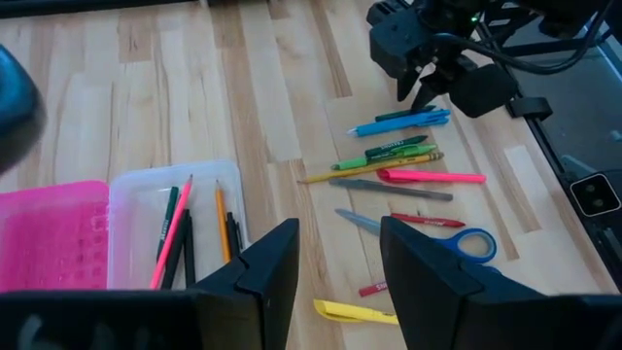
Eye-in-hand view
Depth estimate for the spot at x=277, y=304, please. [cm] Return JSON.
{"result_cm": 7.1}
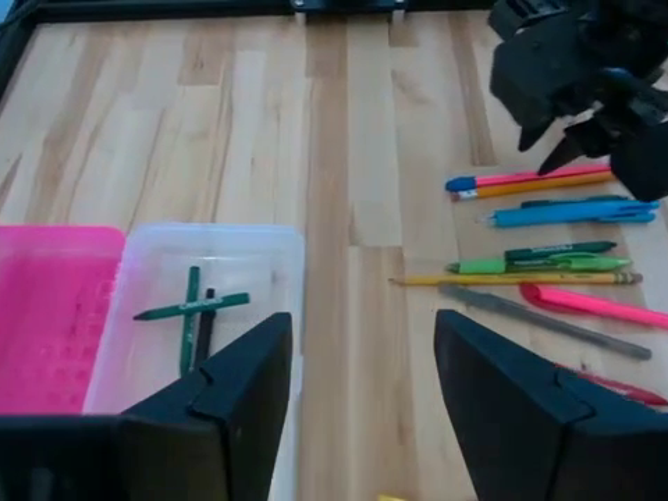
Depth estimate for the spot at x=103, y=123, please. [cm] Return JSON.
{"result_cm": 43.8}
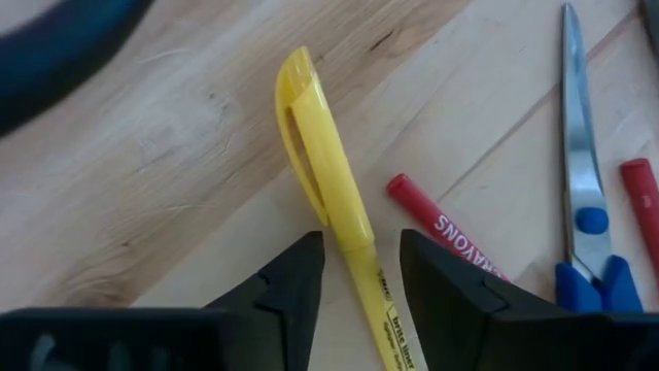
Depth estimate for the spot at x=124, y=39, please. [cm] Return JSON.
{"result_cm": 9.5}
